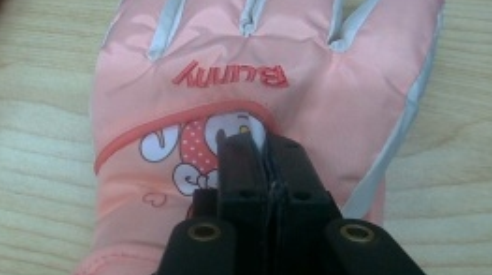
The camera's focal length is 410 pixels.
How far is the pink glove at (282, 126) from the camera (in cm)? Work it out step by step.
Physical size: about 10.1 cm
Edge pixels: (93, 108), (402, 138)
Size in pixels = sqrt((402 - 93)^2 + (138 - 108)^2) = 310 px
Distance from the camera = focal length * physical size / size in pixels = 410 * 10.1 / 310 = 13.4 cm
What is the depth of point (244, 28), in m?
0.146
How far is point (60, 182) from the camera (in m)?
0.146
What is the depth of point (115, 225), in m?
0.109
